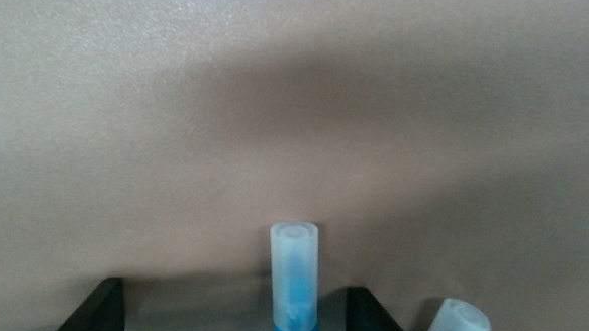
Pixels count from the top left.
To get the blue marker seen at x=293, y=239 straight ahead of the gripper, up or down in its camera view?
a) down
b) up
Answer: b)
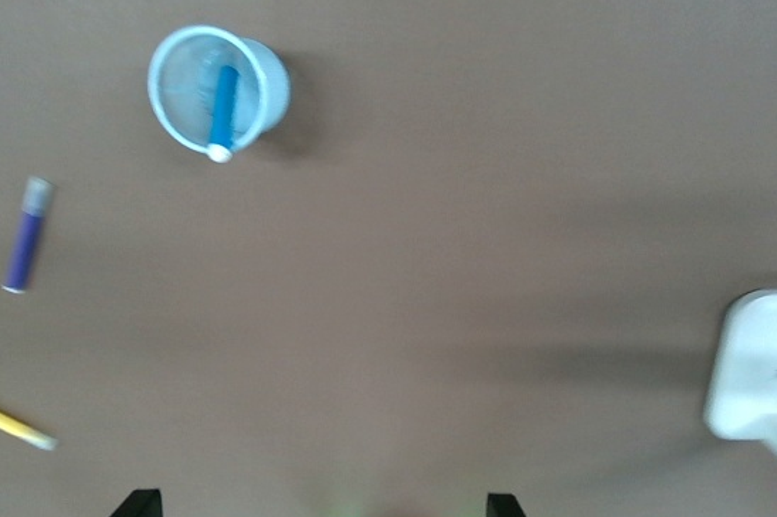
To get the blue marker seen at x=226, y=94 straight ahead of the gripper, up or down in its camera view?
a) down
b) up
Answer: b)
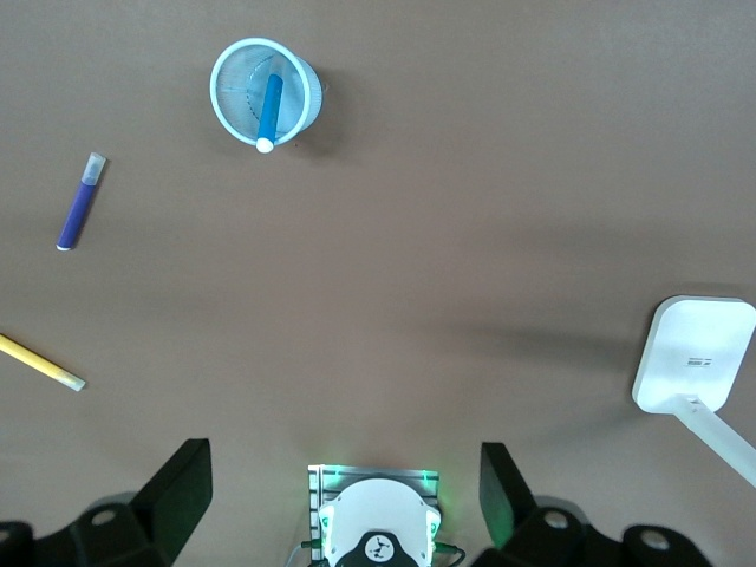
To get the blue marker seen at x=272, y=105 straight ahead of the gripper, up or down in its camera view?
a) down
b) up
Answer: b)
